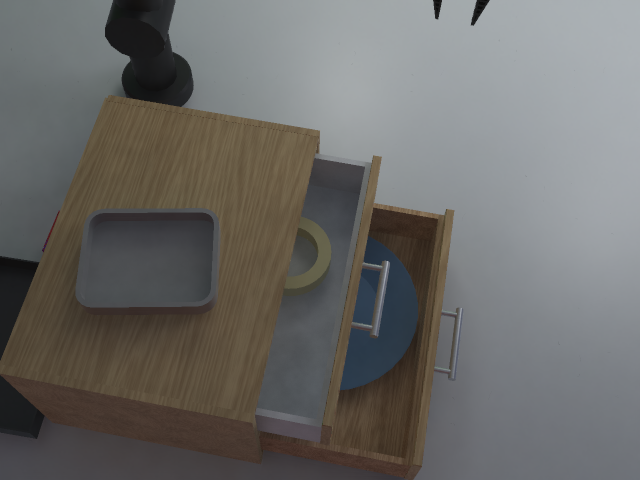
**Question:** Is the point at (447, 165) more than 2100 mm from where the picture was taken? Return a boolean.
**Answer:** false

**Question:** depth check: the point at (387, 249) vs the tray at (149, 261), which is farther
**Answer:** the point at (387, 249)

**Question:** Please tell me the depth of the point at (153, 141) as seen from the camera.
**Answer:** 1041 mm

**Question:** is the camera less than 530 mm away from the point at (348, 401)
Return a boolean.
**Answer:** false

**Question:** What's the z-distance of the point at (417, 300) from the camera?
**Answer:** 1166 mm

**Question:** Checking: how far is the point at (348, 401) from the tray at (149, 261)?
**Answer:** 346 mm

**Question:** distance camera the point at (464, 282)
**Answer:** 1196 mm

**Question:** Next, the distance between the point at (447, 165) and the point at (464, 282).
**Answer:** 212 mm

